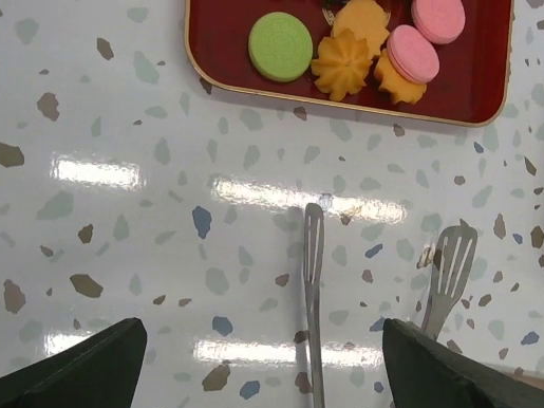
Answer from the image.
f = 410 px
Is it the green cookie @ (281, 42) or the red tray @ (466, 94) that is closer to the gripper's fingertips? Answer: The green cookie
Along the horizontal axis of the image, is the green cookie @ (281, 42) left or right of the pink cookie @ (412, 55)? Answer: Left
